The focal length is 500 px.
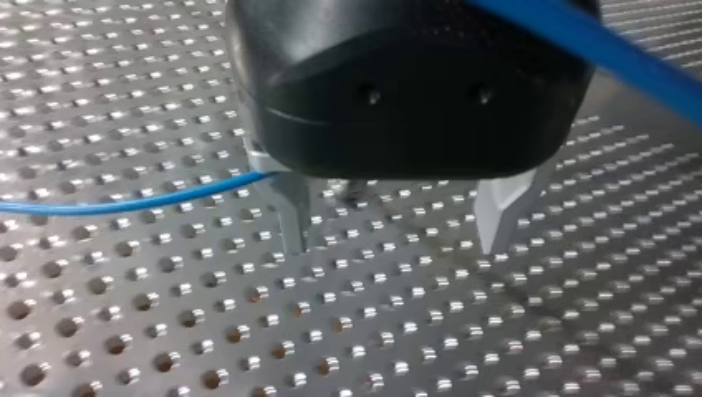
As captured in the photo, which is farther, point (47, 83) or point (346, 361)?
point (47, 83)

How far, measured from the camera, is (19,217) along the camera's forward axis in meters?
0.221

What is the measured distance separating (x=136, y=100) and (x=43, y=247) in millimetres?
101

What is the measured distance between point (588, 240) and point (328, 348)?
0.170 m

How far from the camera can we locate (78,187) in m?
0.237

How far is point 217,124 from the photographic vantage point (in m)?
0.283

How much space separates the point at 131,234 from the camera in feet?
0.752

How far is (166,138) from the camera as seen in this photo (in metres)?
0.268

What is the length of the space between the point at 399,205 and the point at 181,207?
4.45 inches

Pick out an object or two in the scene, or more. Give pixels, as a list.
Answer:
- cable (125, 204)

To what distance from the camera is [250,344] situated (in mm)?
210

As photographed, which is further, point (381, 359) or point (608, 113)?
point (608, 113)

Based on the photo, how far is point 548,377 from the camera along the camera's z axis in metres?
0.231

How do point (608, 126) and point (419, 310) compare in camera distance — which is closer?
point (419, 310)

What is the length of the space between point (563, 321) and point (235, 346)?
160 millimetres

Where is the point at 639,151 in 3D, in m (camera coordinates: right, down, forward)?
(0.203, -0.042, 0.361)

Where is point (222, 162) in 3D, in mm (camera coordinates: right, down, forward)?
(-70, -25, 266)

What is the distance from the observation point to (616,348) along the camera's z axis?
0.820 ft
